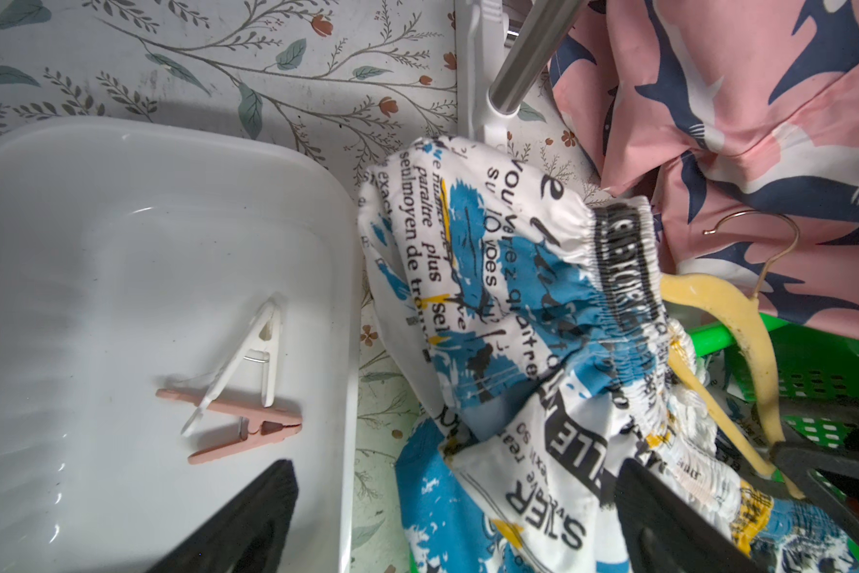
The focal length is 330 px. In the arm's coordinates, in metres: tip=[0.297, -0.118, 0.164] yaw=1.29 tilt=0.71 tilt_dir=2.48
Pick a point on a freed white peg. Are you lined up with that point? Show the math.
Freed white peg: at (271, 359)
Spot straight below the gripper: (391, 405)
Error right in the picture ≈ -0.076 m
Error up in the picture ≈ 0.031 m
Picture right, in the arm's axes = (cos(yaw), sin(yaw)) = (cos(1.29), sin(1.29)) = (0.277, 0.961)
Picture up, in the arm's axes = (-sin(yaw), cos(yaw)) = (-0.961, 0.277)
Move = error right * picture right + error up * picture up = -0.076 * (0.277, 0.961) + 0.031 * (-0.961, 0.277) = (-0.051, -0.064) m
Target = tip + move = (0.297, -0.118) + (-0.051, -0.064) = (0.246, -0.182) m
Length of the move = sqrt((-0.051)^2 + (-0.064)^2) = 0.082 m
Lined up (within 0.02 m)? 0.082 >= 0.02, so no
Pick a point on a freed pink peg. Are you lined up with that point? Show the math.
Freed pink peg: at (260, 415)
Spot straight below the gripper: (391, 405)
Error right in the picture ≈ -0.079 m
Error up in the picture ≈ 0.000 m
Picture right, in the arm's axes = (cos(yaw), sin(yaw)) = (cos(1.29), sin(1.29)) = (0.277, 0.961)
Picture up, in the arm's axes = (-sin(yaw), cos(yaw)) = (-0.961, 0.277)
Move = error right * picture right + error up * picture up = -0.079 * (0.277, 0.961) + 0.000 * (-0.961, 0.277) = (-0.022, -0.076) m
Target = tip + move = (0.297, -0.118) + (-0.022, -0.076) = (0.275, -0.194) m
Length of the move = sqrt((-0.022)^2 + (-0.076)^2) = 0.079 m
Lined up (within 0.02 m)? 0.079 >= 0.02, so no
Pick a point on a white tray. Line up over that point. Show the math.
White tray: at (140, 202)
Spot straight below the gripper: (391, 405)
Error right in the picture ≈ -0.153 m
Error up in the picture ≈ 0.116 m
Picture right, in the arm's axes = (cos(yaw), sin(yaw)) = (cos(1.29), sin(1.29)) = (0.277, 0.961)
Picture up, in the arm's axes = (-sin(yaw), cos(yaw)) = (-0.961, 0.277)
Move = error right * picture right + error up * picture up = -0.153 * (0.277, 0.961) + 0.116 * (-0.961, 0.277) = (-0.154, -0.115) m
Target = tip + move = (0.297, -0.118) + (-0.154, -0.115) = (0.143, -0.233) m
Length of the move = sqrt((-0.154)^2 + (-0.115)^2) = 0.192 m
Lined up before the move (within 0.02 m)? 0.192 >= 0.02, so no
